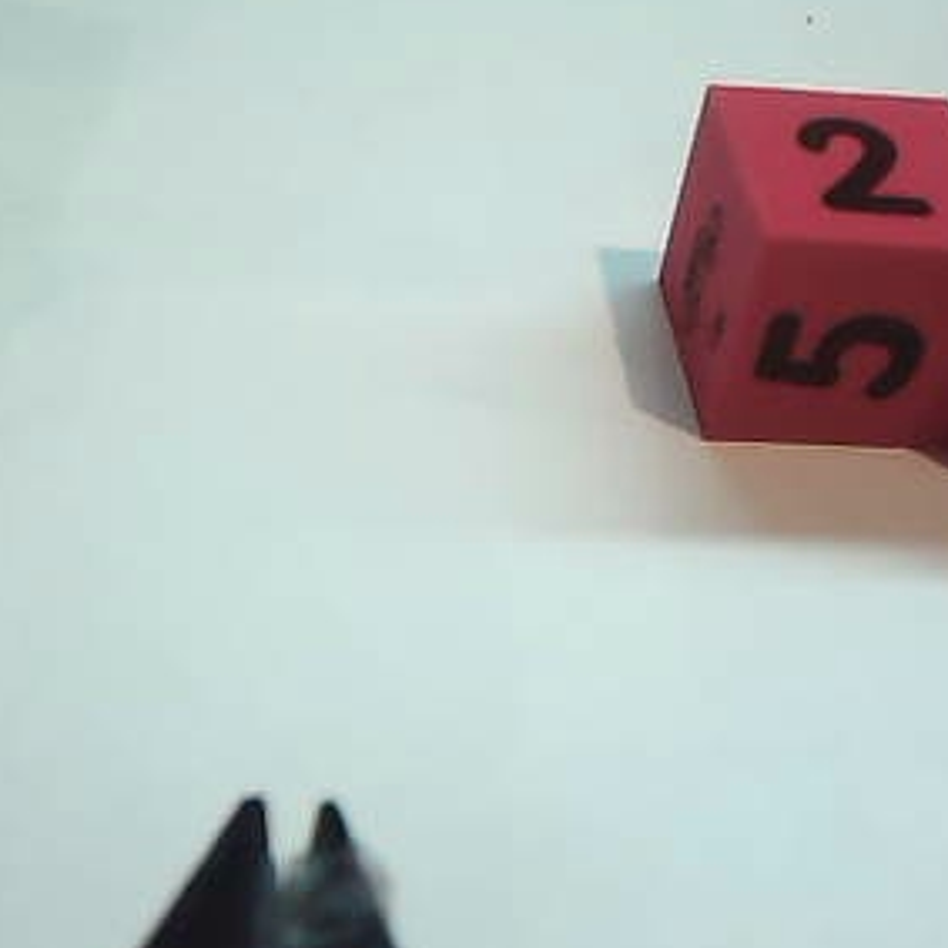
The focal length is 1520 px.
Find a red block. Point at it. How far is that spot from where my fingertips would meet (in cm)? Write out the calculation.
Where the fingertips would meet: pixel (285, 861), depth ≈ 9.5 cm
Red block: pixel (849, 249), depth ≈ 26.7 cm
Forward = object depth - fingertip depth = 26.7 - 9.5 = 17.2 cm
Right of the fingertips ≈ 8.2 cm
Down from the fingertips ≈ -3.8 cm
Distance = √(forward² + right² + down²) = √(17.2² + 8.2² + (-3.8)²) = 19.4 cm
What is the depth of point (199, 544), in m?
0.262
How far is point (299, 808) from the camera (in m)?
0.225
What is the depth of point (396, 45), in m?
0.397
